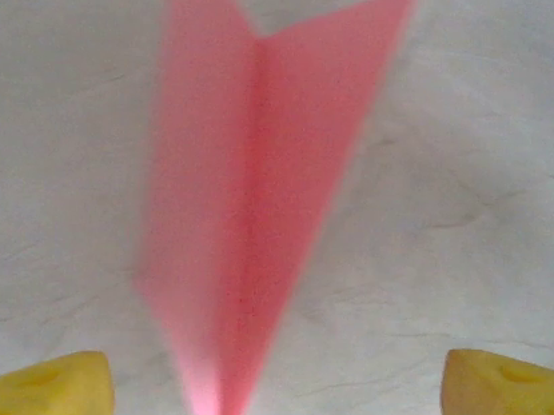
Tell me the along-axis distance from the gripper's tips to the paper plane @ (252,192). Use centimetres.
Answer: 14.2 cm
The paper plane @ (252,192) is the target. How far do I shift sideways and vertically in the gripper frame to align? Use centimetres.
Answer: 0.9 cm to the left, then 3.6 cm down
